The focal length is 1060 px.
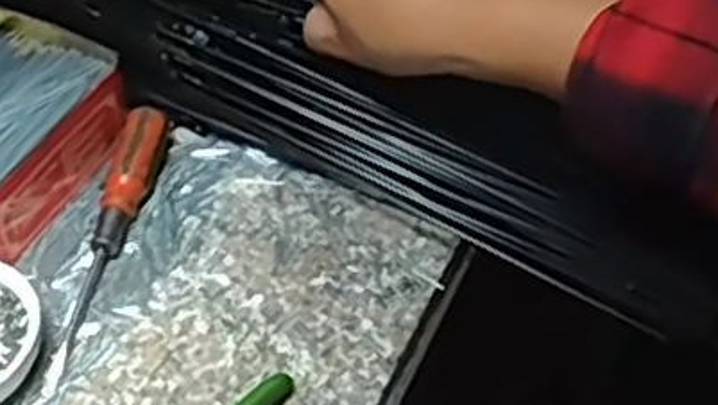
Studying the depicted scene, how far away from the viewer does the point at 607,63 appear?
1.323 feet

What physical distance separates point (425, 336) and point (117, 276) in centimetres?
14.6

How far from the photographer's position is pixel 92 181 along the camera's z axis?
0.527 metres

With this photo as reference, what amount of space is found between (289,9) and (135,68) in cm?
8.6

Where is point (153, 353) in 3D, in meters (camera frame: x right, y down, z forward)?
(-0.091, 0.067, 0.467)

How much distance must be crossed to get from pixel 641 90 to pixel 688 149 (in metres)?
0.029

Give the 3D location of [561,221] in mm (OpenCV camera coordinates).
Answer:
(97, 9, 509)

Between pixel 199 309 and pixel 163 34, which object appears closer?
pixel 199 309

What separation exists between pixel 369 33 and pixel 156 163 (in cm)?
13.7

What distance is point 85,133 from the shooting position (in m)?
0.515

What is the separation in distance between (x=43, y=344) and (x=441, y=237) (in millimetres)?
190

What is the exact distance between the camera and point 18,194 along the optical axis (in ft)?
1.623

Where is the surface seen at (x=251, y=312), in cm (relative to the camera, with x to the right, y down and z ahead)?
(-4.9, 5.0, 48.4)

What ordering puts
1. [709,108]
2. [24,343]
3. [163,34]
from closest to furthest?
1. [709,108]
2. [24,343]
3. [163,34]

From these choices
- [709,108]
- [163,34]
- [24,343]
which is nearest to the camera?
[709,108]

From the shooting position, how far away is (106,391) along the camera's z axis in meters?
0.454

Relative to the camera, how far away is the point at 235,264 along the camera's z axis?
50.1 centimetres

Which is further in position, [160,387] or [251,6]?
[251,6]

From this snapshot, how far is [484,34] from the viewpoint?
437 millimetres

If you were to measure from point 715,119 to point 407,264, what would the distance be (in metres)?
0.168

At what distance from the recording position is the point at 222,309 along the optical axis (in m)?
0.485

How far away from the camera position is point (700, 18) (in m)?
0.396
